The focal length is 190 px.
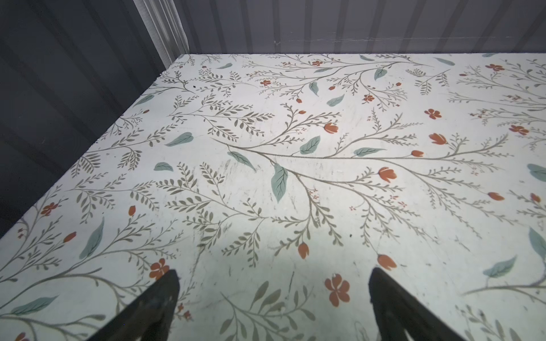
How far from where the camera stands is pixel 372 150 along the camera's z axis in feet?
0.64

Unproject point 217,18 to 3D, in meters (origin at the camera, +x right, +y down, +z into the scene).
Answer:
(-0.104, -0.267, 0.357)

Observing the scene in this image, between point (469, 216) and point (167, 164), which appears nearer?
point (469, 216)

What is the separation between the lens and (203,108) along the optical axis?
0.26 m

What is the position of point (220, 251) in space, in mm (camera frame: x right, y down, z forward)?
(-40, 58, 147)

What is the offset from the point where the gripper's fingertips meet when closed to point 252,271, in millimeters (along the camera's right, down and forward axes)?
(-14, 17, 43)

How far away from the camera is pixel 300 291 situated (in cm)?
12.8

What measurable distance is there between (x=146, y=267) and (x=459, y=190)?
258mm

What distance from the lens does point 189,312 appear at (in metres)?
0.13

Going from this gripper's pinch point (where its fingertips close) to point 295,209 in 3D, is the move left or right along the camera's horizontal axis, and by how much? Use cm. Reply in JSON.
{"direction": "right", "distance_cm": 1.9}

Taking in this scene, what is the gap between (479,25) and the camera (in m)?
0.30

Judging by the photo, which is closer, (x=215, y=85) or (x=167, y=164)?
(x=167, y=164)

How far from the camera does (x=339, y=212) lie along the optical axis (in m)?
0.16

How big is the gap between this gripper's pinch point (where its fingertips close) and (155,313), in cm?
5.0

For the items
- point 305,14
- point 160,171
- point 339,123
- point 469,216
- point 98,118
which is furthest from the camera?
point 305,14

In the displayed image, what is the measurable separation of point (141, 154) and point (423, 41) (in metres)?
0.46

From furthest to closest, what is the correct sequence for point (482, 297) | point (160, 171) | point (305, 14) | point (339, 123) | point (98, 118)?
point (305, 14) → point (98, 118) → point (339, 123) → point (160, 171) → point (482, 297)

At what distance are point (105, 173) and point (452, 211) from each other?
12.84 inches

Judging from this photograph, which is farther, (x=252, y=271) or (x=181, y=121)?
(x=181, y=121)

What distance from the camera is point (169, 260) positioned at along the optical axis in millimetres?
146

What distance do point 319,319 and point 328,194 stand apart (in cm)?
8.5

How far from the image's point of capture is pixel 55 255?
0.16 meters

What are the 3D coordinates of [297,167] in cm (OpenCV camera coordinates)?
(2.4, -0.3, 18.8)

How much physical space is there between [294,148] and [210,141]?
0.318 feet

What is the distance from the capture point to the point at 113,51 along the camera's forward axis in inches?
11.53

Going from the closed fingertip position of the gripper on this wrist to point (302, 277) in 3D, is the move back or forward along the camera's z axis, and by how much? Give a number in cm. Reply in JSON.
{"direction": "forward", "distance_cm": 3.8}

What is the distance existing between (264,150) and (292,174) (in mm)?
42
